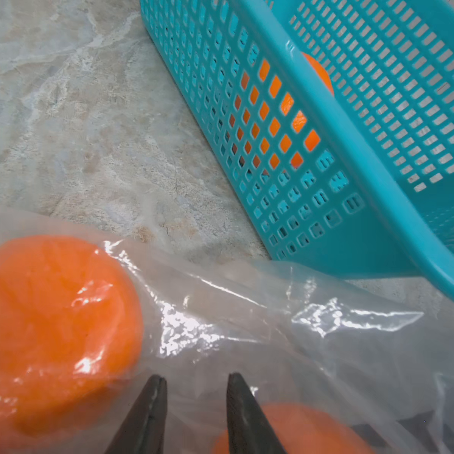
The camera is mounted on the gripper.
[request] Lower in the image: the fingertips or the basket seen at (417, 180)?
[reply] The fingertips are lower in the image.
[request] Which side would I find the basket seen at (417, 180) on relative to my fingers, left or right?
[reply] Easy: right.
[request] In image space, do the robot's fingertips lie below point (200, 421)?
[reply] No.
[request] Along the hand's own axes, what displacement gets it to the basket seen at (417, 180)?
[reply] Shift 22.6 centimeters to the right, 2.1 centimeters up and 19.2 centimeters forward.
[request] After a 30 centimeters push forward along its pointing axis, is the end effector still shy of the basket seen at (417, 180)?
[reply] no
